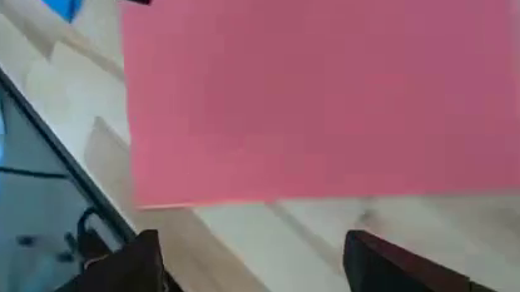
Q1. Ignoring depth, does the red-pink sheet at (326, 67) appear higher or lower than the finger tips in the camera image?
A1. higher

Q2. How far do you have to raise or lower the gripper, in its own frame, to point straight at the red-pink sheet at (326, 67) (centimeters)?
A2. up by 4 cm

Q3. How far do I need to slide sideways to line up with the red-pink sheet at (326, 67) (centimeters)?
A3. right by 4 cm

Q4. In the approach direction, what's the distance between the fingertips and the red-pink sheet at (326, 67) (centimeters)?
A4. 10 cm

